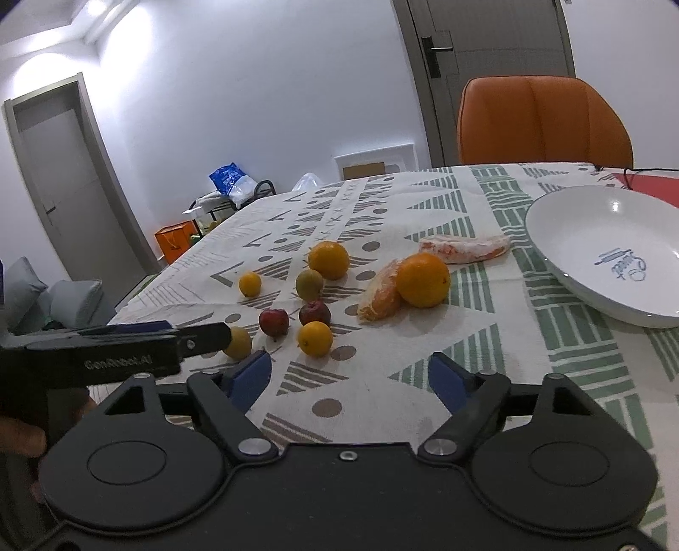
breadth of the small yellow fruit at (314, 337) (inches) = 1.0
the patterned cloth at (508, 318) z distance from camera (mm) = 204
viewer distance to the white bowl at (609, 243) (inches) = 8.9
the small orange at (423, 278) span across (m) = 0.040
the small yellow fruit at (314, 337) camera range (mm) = 218
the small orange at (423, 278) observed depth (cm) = 22.3
